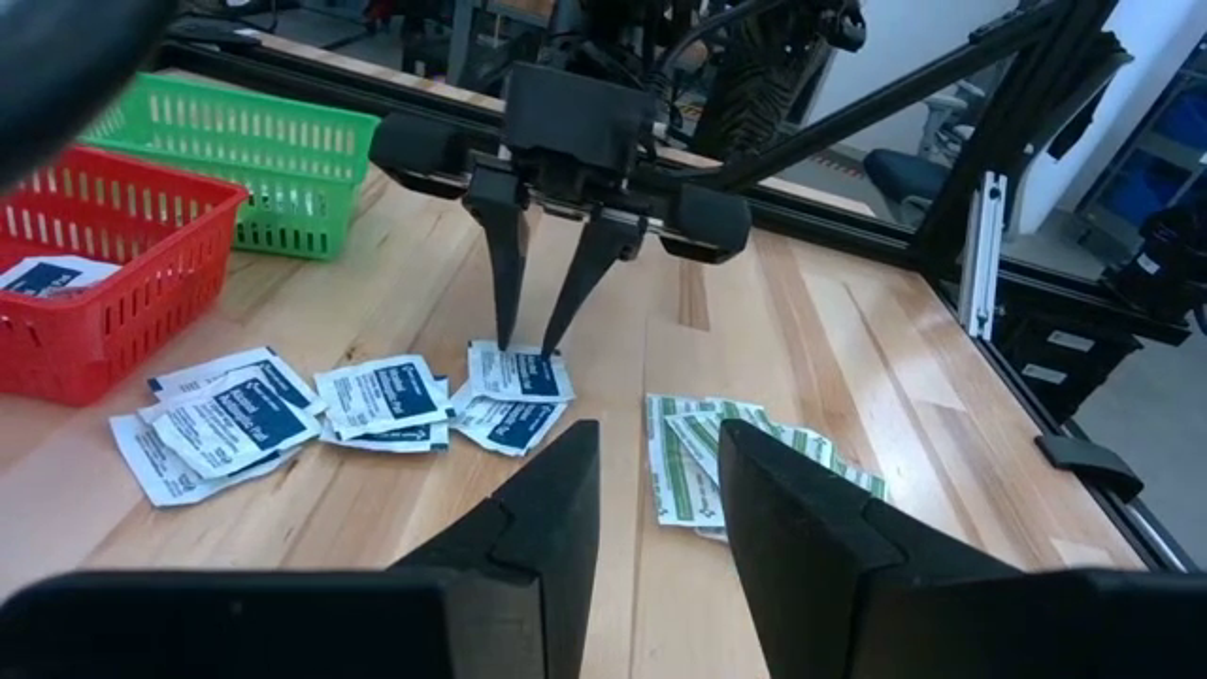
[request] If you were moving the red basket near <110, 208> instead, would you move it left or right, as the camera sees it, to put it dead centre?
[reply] Right.
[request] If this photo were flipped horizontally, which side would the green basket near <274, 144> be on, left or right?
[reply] Right.
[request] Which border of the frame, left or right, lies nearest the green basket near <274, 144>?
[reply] Left.
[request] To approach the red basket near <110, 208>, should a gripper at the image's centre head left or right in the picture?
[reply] Left.
